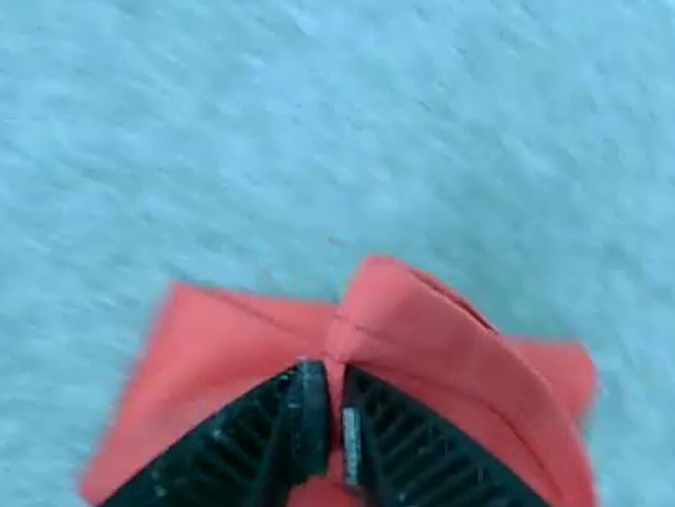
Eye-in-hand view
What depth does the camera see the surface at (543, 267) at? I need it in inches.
13.2
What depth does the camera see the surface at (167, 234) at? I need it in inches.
11.7
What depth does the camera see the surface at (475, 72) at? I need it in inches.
14.0
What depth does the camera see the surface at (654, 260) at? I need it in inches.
13.9
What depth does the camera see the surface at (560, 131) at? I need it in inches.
14.1
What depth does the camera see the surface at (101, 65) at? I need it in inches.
12.2
